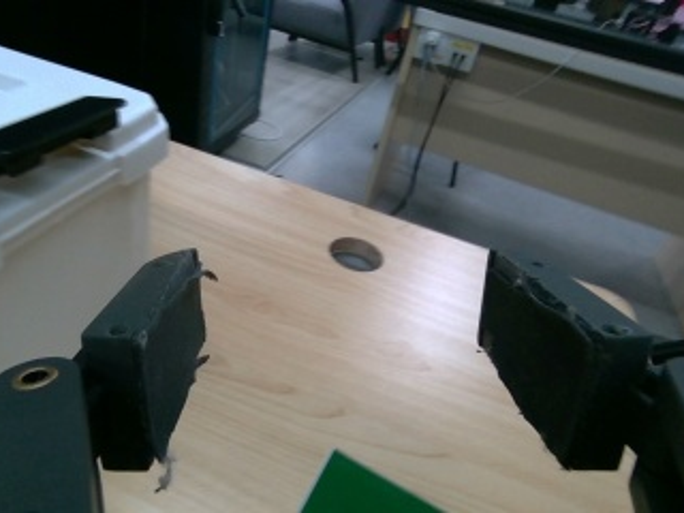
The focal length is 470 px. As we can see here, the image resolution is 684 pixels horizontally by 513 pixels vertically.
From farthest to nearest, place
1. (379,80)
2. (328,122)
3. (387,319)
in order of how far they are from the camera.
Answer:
(379,80), (328,122), (387,319)

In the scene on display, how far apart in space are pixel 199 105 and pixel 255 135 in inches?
22.77

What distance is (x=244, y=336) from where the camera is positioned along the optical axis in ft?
1.02

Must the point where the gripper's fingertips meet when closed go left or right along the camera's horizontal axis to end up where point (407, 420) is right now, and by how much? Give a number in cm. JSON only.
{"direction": "right", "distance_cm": 4.0}

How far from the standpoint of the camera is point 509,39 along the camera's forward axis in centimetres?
122.1

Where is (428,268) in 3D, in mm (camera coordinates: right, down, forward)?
(77, 11, 424)

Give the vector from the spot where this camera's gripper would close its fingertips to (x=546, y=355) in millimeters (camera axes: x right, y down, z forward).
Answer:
(33, 10, -34)

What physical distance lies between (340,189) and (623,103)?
93.5cm

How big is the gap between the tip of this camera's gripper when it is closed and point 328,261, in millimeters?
285

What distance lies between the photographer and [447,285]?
410 mm

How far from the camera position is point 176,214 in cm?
40.2

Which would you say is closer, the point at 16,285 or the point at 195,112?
the point at 16,285

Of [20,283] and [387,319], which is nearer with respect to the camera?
[20,283]

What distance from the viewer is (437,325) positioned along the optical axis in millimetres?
364

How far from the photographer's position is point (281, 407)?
10.78 inches

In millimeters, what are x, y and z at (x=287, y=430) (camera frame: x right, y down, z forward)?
(-31, 99, 263)

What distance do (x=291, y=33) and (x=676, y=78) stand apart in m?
2.13

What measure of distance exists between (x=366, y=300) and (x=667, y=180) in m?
1.33

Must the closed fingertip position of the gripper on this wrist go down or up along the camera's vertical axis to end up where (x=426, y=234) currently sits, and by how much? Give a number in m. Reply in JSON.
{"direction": "up", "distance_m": 0.029}

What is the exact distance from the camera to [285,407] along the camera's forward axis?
27.5 centimetres

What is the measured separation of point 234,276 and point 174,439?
140 millimetres

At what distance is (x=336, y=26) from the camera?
104.17 inches

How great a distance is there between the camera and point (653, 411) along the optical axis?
0.216 ft

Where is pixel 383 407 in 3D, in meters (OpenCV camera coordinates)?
(0.025, 0.094, 0.292)

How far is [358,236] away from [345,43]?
8.430 ft

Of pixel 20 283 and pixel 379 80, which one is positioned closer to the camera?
pixel 20 283

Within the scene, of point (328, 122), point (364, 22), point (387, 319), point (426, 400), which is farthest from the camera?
point (364, 22)
